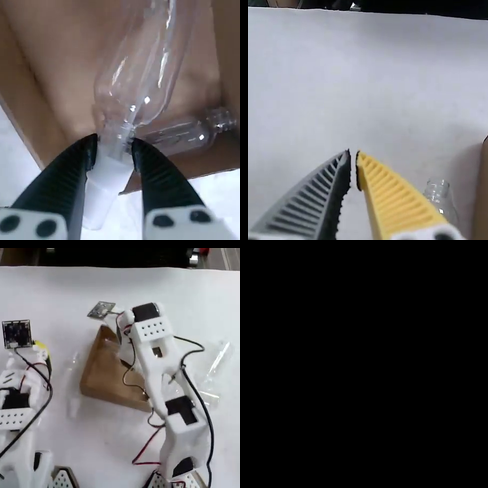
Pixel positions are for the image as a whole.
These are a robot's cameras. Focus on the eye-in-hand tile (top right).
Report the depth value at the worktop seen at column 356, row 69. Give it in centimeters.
31.3cm
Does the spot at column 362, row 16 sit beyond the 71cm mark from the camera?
no
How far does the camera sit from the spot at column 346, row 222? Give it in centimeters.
20.7cm
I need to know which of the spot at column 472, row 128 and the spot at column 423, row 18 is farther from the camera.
the spot at column 423, row 18
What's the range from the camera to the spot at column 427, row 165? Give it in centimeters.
23.8cm
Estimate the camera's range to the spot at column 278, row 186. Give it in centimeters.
22.3cm
